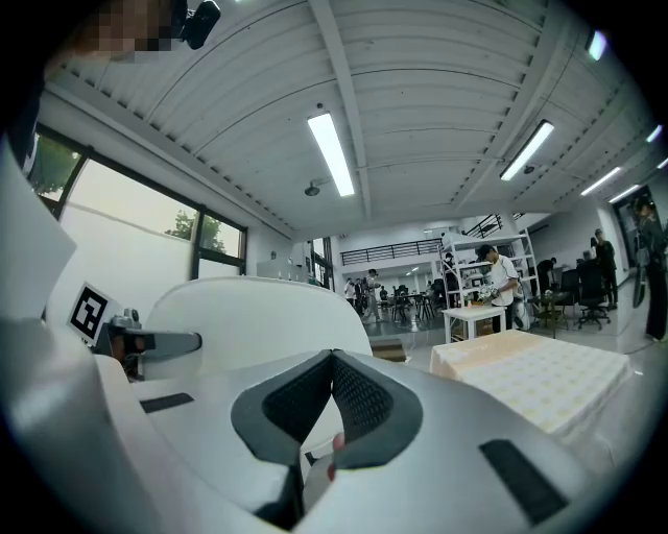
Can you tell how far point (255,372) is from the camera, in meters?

Looks like 0.068 m.

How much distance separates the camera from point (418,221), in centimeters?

Looks like 315.4 cm.

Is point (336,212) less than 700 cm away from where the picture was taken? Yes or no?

Yes

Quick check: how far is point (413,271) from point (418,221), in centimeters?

Around 181.5 cm.

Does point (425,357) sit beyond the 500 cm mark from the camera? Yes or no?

No

